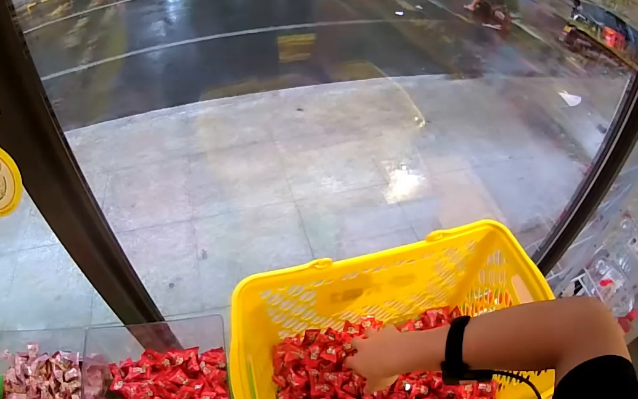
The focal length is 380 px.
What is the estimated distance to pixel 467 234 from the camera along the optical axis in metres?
0.586

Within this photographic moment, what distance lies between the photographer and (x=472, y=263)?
25.81 inches

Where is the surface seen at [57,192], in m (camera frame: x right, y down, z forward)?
(-0.351, -0.011, 0.423)

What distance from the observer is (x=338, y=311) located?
2.084 feet

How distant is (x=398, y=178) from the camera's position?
2490mm

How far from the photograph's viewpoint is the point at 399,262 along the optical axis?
1.937ft

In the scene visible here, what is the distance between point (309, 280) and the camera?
550 millimetres

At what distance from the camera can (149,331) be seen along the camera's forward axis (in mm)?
693

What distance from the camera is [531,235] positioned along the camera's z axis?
225.8 centimetres

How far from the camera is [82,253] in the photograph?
1.665 ft
